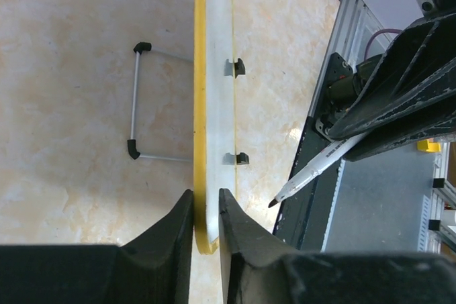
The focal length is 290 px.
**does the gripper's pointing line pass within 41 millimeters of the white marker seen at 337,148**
No.

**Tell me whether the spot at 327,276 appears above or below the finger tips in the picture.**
Below.

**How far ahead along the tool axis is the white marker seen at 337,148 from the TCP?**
33 millimeters.

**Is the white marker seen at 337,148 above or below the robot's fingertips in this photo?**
Above.

